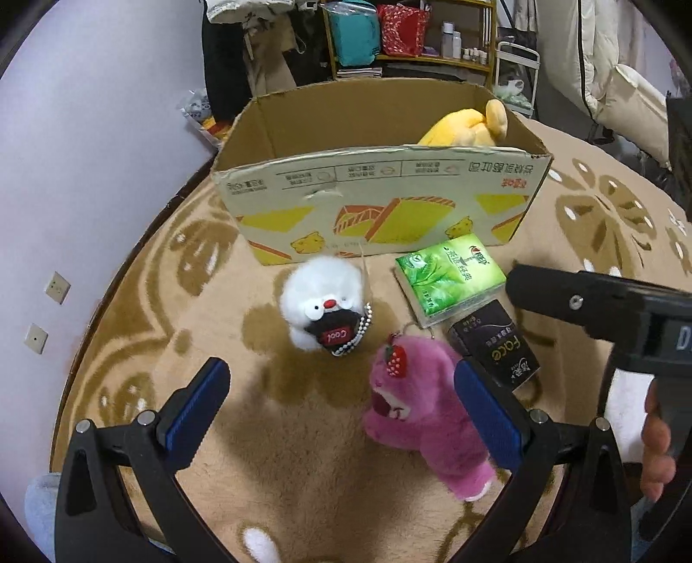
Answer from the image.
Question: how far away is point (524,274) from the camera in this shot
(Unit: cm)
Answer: 9.4 cm

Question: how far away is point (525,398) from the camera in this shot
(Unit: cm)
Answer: 15.2 cm

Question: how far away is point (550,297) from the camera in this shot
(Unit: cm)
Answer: 8.1 cm

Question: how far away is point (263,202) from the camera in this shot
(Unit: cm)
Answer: 17.1 cm

